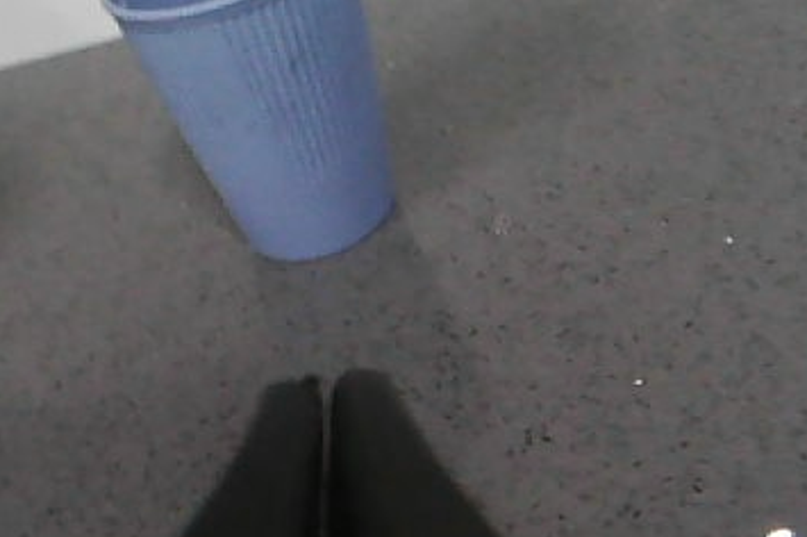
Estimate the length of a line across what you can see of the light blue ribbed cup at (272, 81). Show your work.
Actual size ≈ 6.6 cm
Endpoints: (185, 134), (364, 26)
Apparent size = sqrt((364 - 185)^2 + (134 - 26)^2) = 209 px
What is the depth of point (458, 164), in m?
0.404
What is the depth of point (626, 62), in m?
0.431
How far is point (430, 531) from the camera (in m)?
0.083
